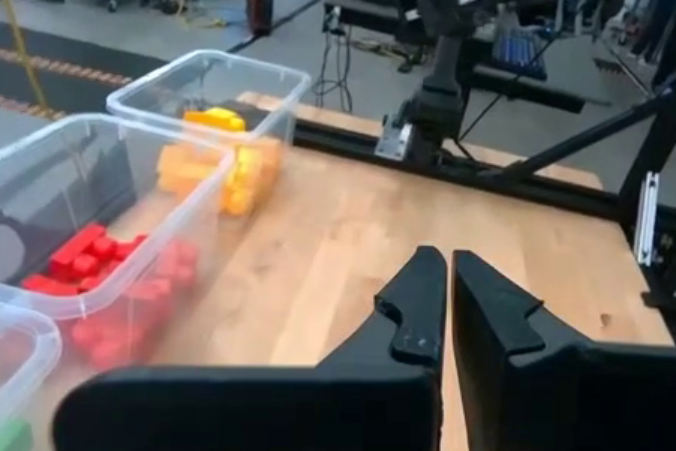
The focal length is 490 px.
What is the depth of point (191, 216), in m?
0.431
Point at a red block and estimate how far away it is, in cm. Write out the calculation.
Location: (72, 249)
Edge pixels: (53, 275), (95, 224)
Size in pixels = √((95 − 53)² + (275 − 224)²) = 66 px
Actual size ≈ 6.8 cm
Distance = focal length × actual size / size in pixels = 490 × 6.8 / 66 = 50.5 cm
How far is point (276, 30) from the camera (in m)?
3.755
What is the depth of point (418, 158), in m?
0.828
